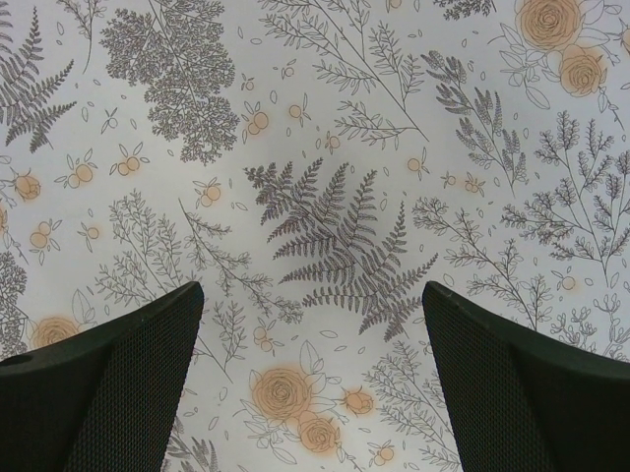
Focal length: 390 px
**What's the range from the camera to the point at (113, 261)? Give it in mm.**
Depth: 279 mm.

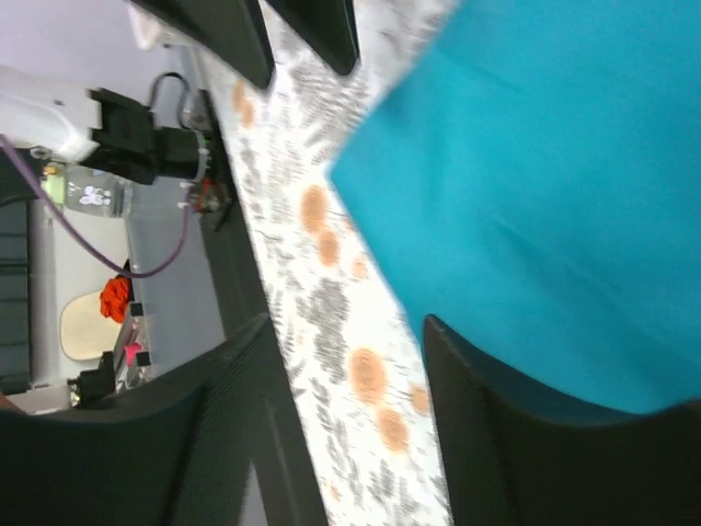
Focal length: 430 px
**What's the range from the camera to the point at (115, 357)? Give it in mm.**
Depth: 1019 mm.

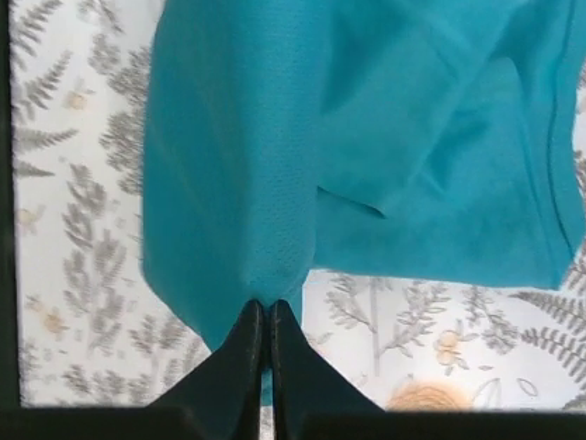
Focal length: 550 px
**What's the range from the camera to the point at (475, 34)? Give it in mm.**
Depth: 269 mm.

